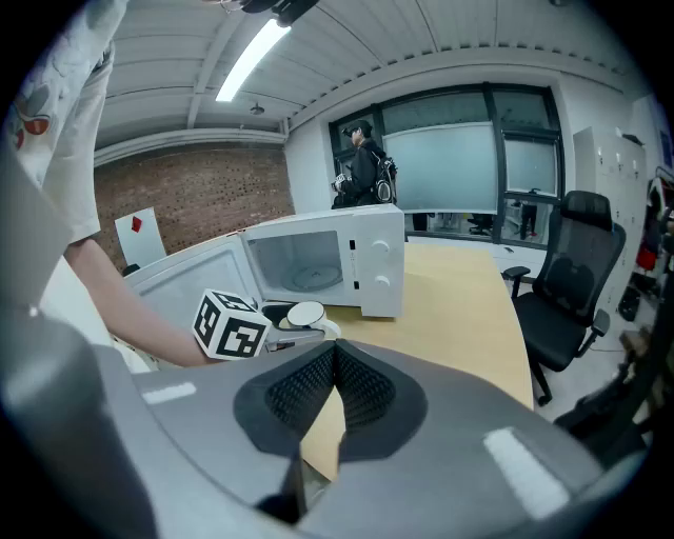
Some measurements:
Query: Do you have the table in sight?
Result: yep
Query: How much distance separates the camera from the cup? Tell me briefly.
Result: Close to 29.9 centimeters.
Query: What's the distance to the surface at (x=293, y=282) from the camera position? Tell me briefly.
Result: Estimated at 53.1 centimeters.
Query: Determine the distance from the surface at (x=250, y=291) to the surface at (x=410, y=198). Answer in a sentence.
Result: My estimate is 242.7 centimeters.
